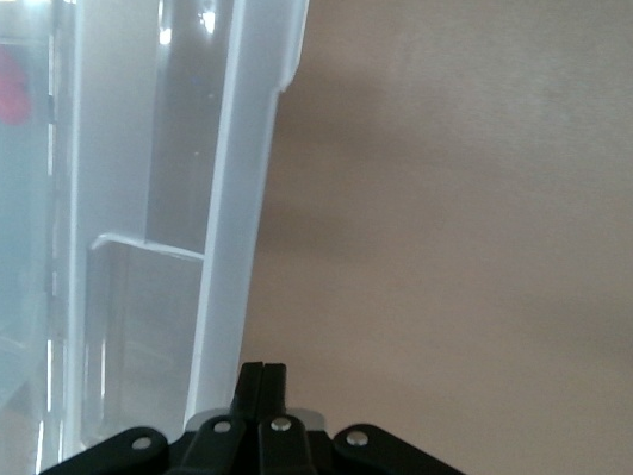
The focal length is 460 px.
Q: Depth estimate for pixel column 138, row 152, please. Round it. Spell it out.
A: Twenty-eight centimetres
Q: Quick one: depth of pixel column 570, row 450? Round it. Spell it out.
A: Thirty-two centimetres
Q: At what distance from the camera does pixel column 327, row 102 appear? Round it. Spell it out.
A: Twenty-eight centimetres
